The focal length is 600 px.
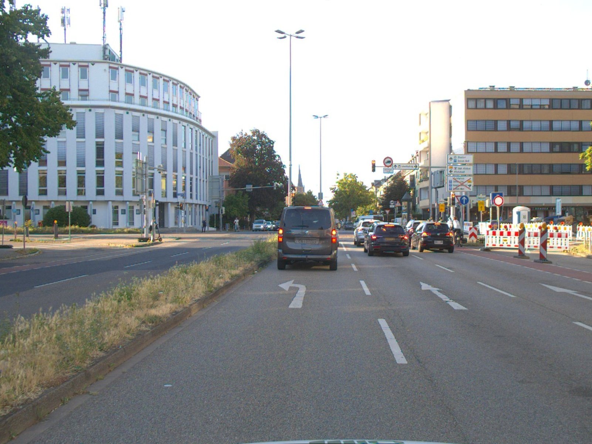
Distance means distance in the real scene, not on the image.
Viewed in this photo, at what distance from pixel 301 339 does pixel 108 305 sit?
2.90 m

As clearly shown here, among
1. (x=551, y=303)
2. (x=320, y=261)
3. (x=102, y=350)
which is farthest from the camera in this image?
(x=320, y=261)

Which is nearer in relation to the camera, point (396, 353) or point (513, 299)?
point (396, 353)

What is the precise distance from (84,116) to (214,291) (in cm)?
7431

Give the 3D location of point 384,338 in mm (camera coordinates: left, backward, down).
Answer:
(-1143, -7694, 1442)

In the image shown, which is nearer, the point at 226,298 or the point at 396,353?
the point at 396,353

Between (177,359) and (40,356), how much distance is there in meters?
1.49

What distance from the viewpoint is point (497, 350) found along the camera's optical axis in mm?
7020

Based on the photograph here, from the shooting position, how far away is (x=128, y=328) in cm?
721

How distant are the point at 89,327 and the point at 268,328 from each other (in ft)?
8.03

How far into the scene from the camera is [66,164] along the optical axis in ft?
261

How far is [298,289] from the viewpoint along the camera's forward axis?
13109 millimetres

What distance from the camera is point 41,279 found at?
52.8ft

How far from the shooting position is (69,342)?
19.6ft

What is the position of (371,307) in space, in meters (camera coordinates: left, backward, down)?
(-1.33, -10.49, 1.43)

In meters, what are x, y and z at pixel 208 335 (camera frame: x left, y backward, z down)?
(1.16, -8.01, 1.43)

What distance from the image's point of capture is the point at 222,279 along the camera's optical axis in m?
13.5

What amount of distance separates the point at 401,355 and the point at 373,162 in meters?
37.5

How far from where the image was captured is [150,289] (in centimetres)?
1023

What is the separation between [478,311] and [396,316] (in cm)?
159

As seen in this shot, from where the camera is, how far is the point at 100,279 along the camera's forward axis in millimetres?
15889

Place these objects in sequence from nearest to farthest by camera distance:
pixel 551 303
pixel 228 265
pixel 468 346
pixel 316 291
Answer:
pixel 468 346, pixel 551 303, pixel 316 291, pixel 228 265

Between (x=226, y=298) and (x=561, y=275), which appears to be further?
(x=561, y=275)
